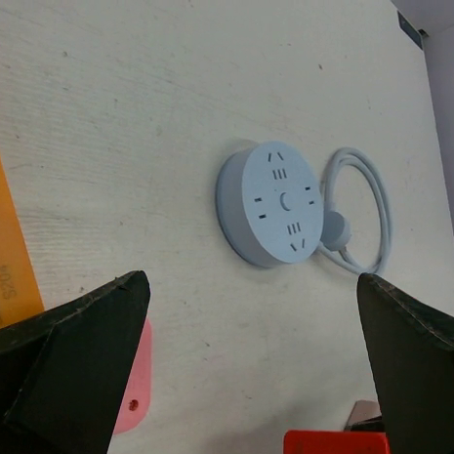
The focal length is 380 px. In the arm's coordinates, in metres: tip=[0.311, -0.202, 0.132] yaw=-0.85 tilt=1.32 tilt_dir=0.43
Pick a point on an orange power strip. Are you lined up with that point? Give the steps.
Orange power strip: pixel (0, 295)
Where the gripper would land, going straight down: (110, 304)
Offset right in the image ≈ -0.062 m
Offset up in the image ≈ -0.005 m, after correcting for the viewing angle (in raw pixels, the point is above the landing spot)
Image right, in the arm's axes = (cos(yaw), sin(yaw)) = (cos(-0.85), sin(-0.85)) = (0.660, -0.751)
Image up, in the arm's axes = (-sin(yaw), cos(yaw)) = (0.751, 0.660)
Move = offset right × image right + offset up × image up = -0.062 × (0.660, -0.751) + (-0.005) × (0.751, 0.660) = (-0.045, 0.043) m
Goal = tip + move = (0.311, -0.202) + (-0.045, 0.043) = (0.266, -0.159) m
Distance to move = √((-0.045)² + 0.043²) = 0.062 m
Lined up (within 0.02 m)? 0.062 ≥ 0.02, so no
